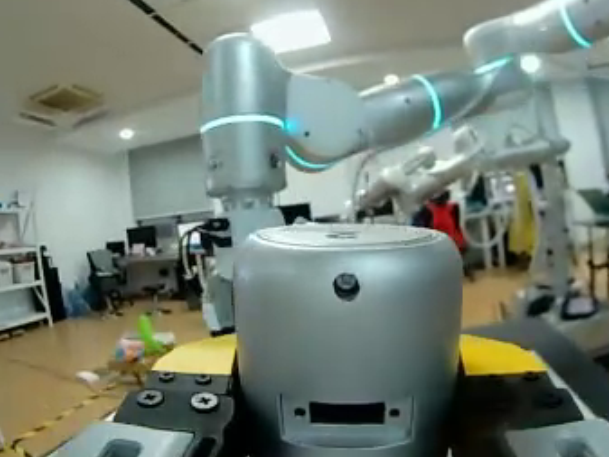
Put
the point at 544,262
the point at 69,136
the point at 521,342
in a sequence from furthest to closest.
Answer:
the point at 69,136 → the point at 544,262 → the point at 521,342

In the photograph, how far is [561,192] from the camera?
179.8 cm

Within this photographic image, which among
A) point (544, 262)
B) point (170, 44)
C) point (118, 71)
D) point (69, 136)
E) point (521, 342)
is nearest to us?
point (521, 342)

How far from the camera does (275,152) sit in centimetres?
41.5

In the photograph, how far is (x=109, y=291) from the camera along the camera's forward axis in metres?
4.74

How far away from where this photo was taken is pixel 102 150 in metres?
5.23

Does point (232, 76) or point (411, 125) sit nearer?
point (232, 76)

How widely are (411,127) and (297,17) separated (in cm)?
271.7

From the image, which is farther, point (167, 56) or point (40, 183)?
point (40, 183)

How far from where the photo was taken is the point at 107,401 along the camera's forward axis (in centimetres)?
205.1

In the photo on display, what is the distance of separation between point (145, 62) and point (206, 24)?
0.87m

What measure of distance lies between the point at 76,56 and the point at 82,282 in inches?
126.33

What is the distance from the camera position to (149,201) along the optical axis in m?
5.33

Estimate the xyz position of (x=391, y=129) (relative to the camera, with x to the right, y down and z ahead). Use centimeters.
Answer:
(12.3, -14.1, 52.2)

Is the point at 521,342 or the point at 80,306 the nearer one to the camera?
the point at 521,342

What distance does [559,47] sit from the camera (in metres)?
0.45

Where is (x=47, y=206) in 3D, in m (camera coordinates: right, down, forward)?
(-3.501, -0.152, 4.355)

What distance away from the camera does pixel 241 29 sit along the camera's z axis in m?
2.90

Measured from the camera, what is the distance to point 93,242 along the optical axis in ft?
16.34

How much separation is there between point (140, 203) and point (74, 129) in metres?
1.49

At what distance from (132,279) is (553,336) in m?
5.47

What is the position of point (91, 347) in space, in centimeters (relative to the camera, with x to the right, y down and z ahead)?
(-206.2, 119.7, 315.9)

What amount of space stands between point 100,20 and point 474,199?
186.31 inches
